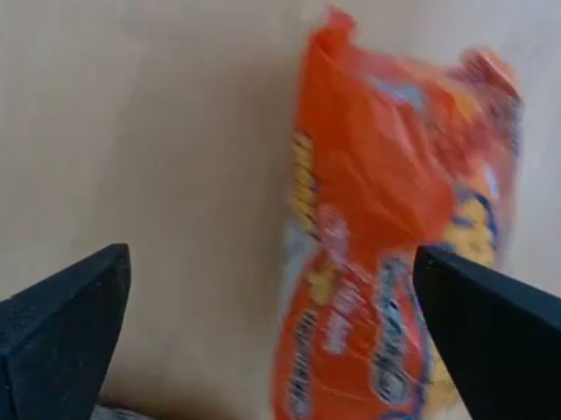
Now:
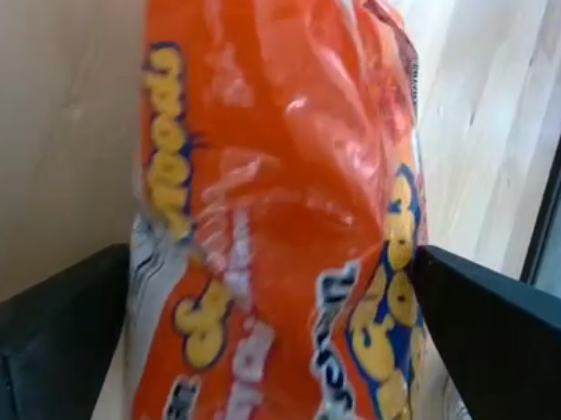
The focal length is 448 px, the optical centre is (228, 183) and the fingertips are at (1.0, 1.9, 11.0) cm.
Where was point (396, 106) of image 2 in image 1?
[472, 150]
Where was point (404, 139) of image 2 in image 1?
[479, 174]
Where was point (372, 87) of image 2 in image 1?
[438, 145]
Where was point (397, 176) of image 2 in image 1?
[464, 202]
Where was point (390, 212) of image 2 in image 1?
[455, 227]
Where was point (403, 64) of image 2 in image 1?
[492, 113]
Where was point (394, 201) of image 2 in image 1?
[461, 220]
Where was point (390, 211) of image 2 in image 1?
[456, 227]
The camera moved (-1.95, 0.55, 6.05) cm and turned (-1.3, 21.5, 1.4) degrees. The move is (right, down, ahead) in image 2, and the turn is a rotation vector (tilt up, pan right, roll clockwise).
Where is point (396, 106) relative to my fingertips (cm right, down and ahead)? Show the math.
Same point in image 1: (472, 150)
Lens distortion: small
With the camera's turn undone = (472, 150) rotated by (1.3, -21.5, -1.4) degrees = (283, 141)
Parallax in x = 283 − 396 = -113 px
Pixels from centre = 283 − 228 = 55 px
Depth = (focal length × move right − pixels from centre × move ahead) / parallax = (448 × (-1.95) − 55 × 6.05) / (-113) = (-873.6 − 332.75) / (-113) = -1206.35 / (-113) = 10.7 cm
Right of the camera = (x − centre x) × depth / focal length = (396 − 228) × 10.7 / 448 = 4.0 cm
Down from the camera = (y − centre y) × depth / focal length = (106 − 183) × 10.7 / 448 = -1.8 cm
From the fingertips = (right, down, depth) − fingertips = (4.0, -1.8, 10.7) − (1.0, 1.9, 11.0) = (3.0, -3.7, -0.3) cm
Would the fingertips close on that exact spot? no
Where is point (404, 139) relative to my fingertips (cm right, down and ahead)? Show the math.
Same point in image 1: (479, 174)
Lens distortion: small
With the camera's turn undone = (479, 174) rotated by (1.3, -21.5, -1.4) degrees = (289, 162)
Parallax in x = 289 − 404 = -115 px
Pixels from centre = 289 − 228 = 61 px
Depth = (focal length × move right − pixels from centre × move ahead) / parallax = (448 × (-1.95) − 61 × 6.05) / (-115) = (-873.6 − 369.05) / (-115) = -1242.65 / (-115) = 10.8 cm
Right of the camera = (x − centre x) × depth / focal length = (404 − 228) × 10.8 / 448 = 4.2 cm
Down from the camera = (y − centre y) × depth / focal length = (139 − 183) × 10.8 / 448 = -1.1 cm
From the fingertips = (right, down, depth) − fingertips = (4.2, -1.1, 10.8) − (1.0, 1.9, 11.0) = (3.2, -3.0, -0.2) cm
Would the fingertips close on that exact spot? no
